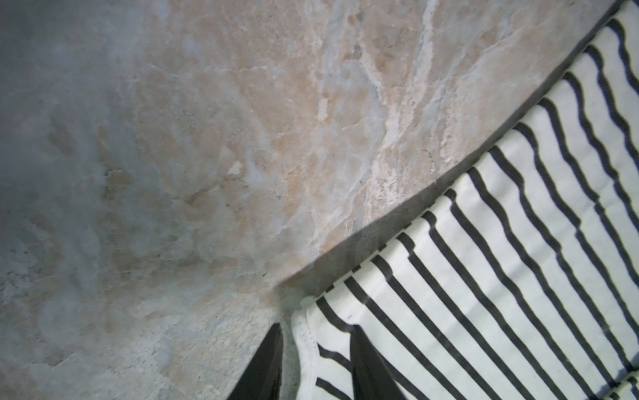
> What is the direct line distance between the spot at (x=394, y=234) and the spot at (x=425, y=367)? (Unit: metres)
0.095 meters
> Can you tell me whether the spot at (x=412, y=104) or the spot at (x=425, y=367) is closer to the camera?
the spot at (x=412, y=104)
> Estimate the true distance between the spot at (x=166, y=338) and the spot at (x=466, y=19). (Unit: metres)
0.234 meters
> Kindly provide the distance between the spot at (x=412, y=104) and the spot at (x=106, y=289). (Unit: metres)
0.190 meters
